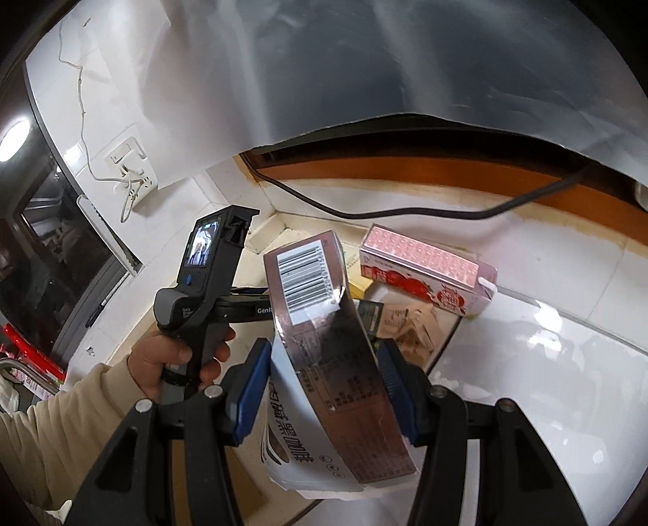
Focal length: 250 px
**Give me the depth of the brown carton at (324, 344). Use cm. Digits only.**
9.9

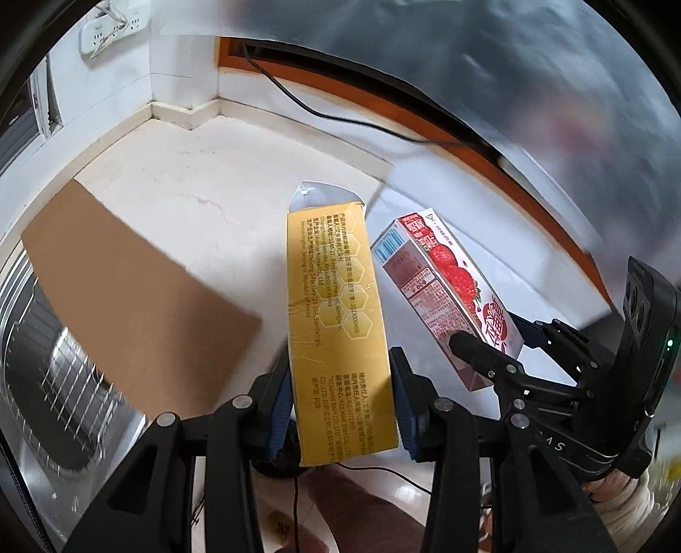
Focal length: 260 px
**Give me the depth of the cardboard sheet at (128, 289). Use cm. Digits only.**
23.3

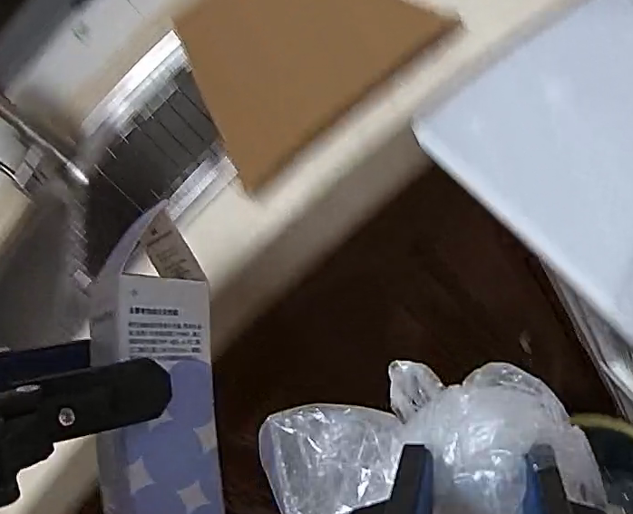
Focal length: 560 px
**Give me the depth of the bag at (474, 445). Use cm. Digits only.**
10.9

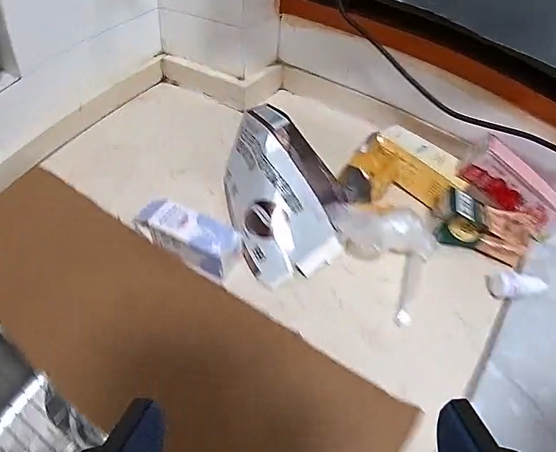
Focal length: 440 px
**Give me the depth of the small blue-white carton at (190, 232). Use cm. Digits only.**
39.3

